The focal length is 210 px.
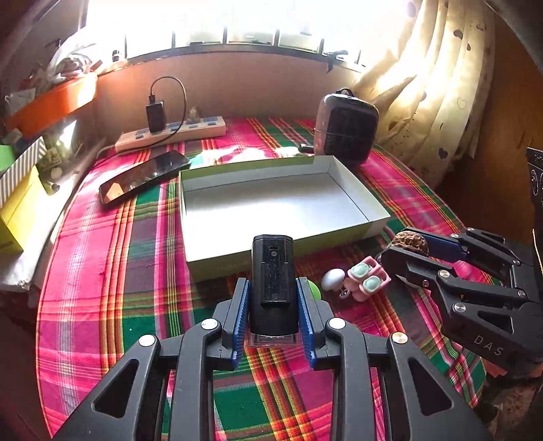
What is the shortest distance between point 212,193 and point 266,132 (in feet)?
0.865

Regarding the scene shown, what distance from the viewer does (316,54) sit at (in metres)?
0.433

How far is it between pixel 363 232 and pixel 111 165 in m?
0.465

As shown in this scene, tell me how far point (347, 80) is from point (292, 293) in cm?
68.3

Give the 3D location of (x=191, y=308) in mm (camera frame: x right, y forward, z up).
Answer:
(-73, 171, -71)

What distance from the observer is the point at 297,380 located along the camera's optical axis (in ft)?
0.454

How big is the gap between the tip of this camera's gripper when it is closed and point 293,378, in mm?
88

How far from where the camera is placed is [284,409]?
0.393 feet

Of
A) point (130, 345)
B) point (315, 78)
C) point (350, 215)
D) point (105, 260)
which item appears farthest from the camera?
point (315, 78)

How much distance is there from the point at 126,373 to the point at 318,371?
0.150 meters

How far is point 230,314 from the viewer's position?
0.085m

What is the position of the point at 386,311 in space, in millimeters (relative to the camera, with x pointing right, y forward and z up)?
(121, 186, -86)

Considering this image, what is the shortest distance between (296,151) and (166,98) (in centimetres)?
39.0

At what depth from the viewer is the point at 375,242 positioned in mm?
252

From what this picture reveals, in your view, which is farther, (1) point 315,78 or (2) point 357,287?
(1) point 315,78

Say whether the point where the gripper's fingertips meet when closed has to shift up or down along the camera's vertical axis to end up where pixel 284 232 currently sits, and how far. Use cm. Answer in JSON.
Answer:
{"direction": "up", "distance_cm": 3.3}

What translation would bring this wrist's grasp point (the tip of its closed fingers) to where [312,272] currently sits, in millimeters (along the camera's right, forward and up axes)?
(42, 81, -9)

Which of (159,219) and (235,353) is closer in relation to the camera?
(235,353)

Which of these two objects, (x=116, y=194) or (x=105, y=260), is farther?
(x=116, y=194)

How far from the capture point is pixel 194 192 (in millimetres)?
272

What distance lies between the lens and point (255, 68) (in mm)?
440

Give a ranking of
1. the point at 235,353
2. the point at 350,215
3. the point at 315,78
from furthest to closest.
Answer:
the point at 315,78
the point at 350,215
the point at 235,353

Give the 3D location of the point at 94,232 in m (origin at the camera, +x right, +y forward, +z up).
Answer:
(-0.238, 0.208, -0.003)

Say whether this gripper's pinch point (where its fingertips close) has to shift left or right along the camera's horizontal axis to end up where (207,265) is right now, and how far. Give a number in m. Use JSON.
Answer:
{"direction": "left", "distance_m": 0.055}

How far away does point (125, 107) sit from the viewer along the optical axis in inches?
15.62

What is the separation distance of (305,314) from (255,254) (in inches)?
1.88

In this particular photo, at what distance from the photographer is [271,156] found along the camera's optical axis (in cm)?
36.3
